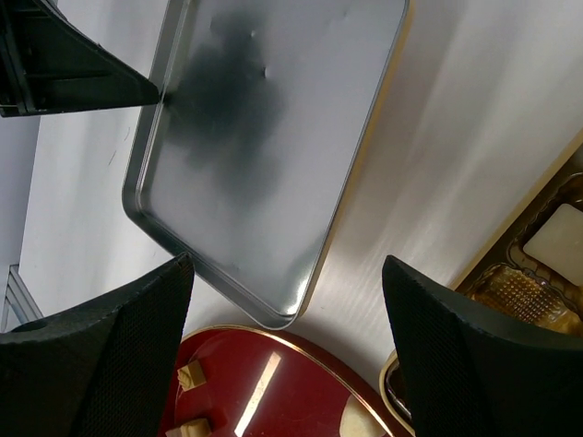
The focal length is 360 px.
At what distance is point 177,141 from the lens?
0.869 feet

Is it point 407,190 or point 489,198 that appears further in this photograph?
point 407,190

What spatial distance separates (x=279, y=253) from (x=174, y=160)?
0.12 m

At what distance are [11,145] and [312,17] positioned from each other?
55.0 centimetres

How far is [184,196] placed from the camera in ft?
0.86

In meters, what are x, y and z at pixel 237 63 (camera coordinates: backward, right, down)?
(-0.229, -0.034, -0.099)

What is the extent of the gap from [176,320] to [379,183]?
0.479 feet

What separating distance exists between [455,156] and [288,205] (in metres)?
0.10

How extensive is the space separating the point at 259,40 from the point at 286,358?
223 millimetres

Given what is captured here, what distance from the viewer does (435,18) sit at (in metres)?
0.20

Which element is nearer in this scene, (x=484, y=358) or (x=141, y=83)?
(x=484, y=358)

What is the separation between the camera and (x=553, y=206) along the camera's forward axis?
150 mm

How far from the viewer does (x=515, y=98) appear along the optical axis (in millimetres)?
177

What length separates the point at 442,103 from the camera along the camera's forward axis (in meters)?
0.20

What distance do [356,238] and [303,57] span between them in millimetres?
114

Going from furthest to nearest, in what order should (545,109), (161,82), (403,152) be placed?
(161,82), (403,152), (545,109)

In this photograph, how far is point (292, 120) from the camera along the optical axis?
0.20 metres

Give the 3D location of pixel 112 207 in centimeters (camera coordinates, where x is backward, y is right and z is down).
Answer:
(-41.4, -20.6, -1.2)

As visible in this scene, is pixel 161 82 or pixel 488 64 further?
pixel 161 82

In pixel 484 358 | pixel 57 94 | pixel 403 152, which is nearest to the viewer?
pixel 484 358

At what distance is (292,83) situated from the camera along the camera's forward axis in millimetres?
205

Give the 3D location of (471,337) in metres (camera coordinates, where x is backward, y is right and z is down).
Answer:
(-0.074, 0.038, 0.025)

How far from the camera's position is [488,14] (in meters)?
0.18
